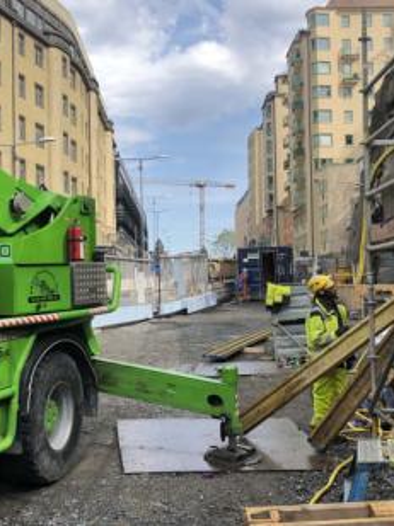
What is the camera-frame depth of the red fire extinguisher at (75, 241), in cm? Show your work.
Opposite edges: (74, 225), (75, 261)
True size across the view ≈ 34.6 cm
Size in pixels = sqrt((75 - 74)^2 + (261 - 225)^2) = 36 px
Focal length ≈ 700 px
Depth = focal length * true size / size in pixels = 700 * 34.6 / 36 = 672.8 cm
